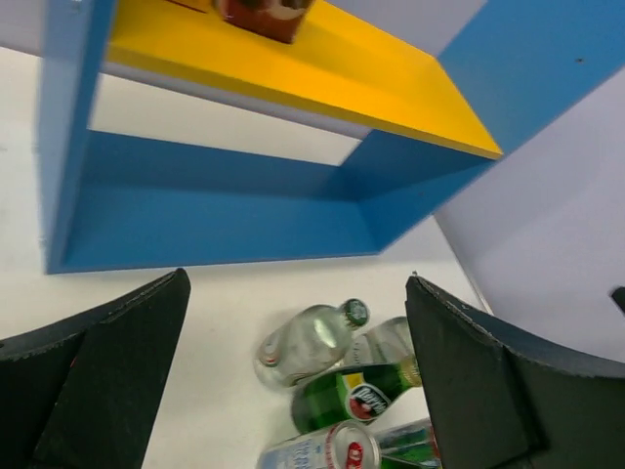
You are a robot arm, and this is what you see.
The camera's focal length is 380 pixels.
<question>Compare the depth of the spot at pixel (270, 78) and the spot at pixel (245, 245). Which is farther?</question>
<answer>Comparing the spot at pixel (270, 78) with the spot at pixel (245, 245), the object at greater depth is the spot at pixel (245, 245).</answer>
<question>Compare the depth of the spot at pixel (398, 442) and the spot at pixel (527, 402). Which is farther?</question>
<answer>Comparing the spot at pixel (398, 442) with the spot at pixel (527, 402), the object at greater depth is the spot at pixel (398, 442).</answer>
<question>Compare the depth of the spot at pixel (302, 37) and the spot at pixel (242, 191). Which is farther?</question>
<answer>Comparing the spot at pixel (302, 37) with the spot at pixel (242, 191), the object at greater depth is the spot at pixel (242, 191).</answer>
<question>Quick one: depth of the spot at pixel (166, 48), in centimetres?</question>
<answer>The scene depth at the spot at pixel (166, 48) is 24.1 centimeters.</answer>
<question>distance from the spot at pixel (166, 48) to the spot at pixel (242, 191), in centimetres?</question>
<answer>Straight-line distance, the spot at pixel (166, 48) to the spot at pixel (242, 191): 34.8 centimeters.</answer>
